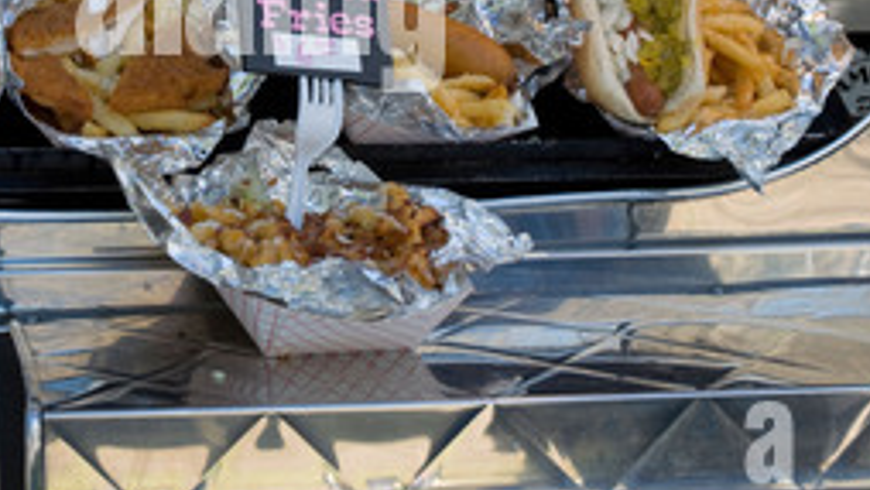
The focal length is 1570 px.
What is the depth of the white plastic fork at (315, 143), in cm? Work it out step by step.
Endpoints: (316, 77), (300, 228)
True size ~ 17.0 cm
Apparent size = sqrt((316 - 300)**2 + (228 - 77)**2) = 152 px
Distance = focal length * true size / apparent size = 1570 * 17.0 / 152 = 175.6 cm
